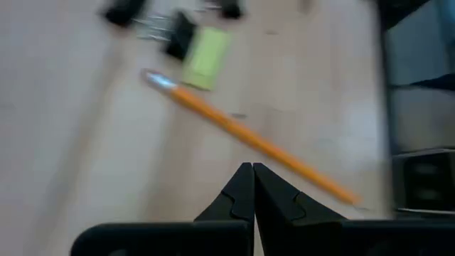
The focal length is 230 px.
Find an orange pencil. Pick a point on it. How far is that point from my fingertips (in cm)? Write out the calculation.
Where the fingertips would meet: pixel (250, 170), depth ≈ 11.0 cm
Orange pencil: pixel (157, 79), depth ≈ 15.7 cm
Ahead = object depth - fingertip depth = 15.7 - 11.0 = 4.7 cm
Right of the fingertips ≈ -5.9 cm
Down from the fingertips ≈ -5.4 cm
Straight-line distance = √(ahead² + right² + down²) = √(4.7² + (-5.9)² + (-5.4)²) = 9.3 cm
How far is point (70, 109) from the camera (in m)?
0.136
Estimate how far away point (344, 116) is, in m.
0.195
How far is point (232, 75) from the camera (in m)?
0.175
